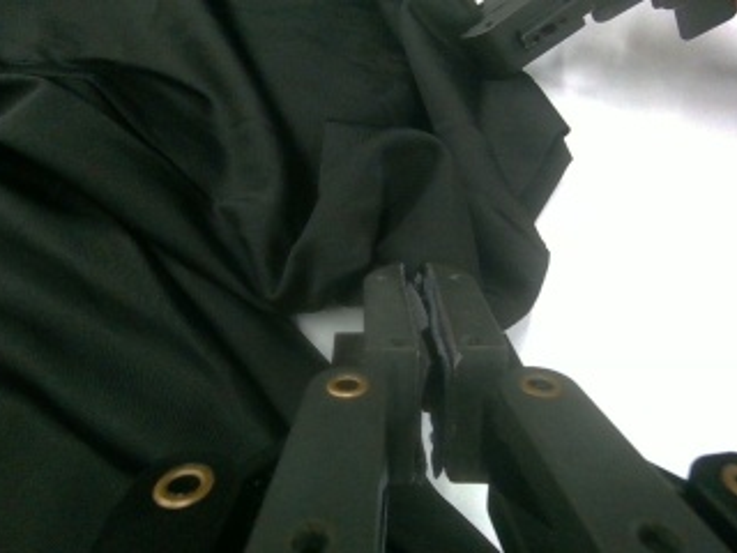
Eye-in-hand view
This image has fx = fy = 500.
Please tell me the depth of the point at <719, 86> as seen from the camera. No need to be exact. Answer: 23 cm
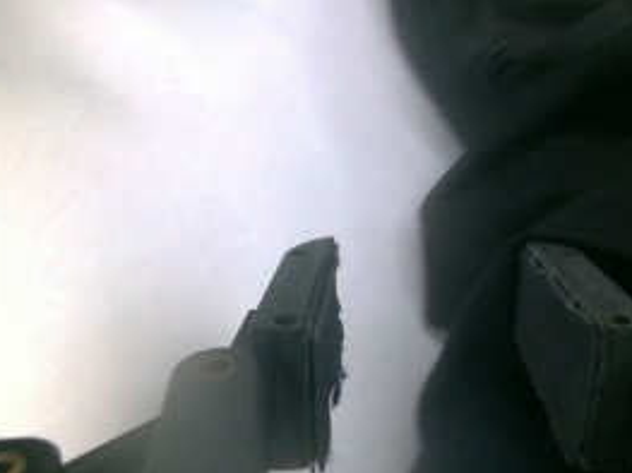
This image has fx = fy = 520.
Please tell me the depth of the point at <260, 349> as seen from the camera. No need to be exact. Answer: 7 cm
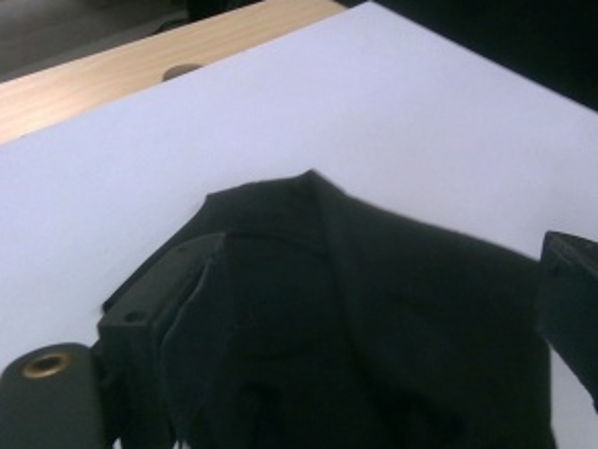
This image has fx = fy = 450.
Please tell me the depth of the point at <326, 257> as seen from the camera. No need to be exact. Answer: 27 cm
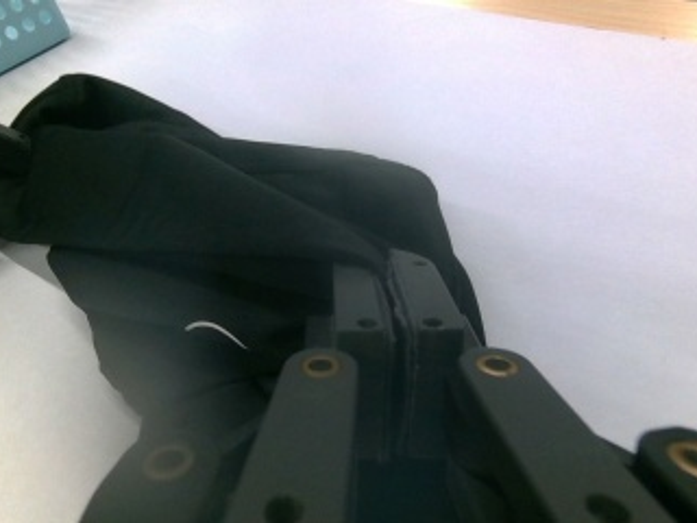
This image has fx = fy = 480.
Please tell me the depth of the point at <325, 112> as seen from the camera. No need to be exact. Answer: 27 cm
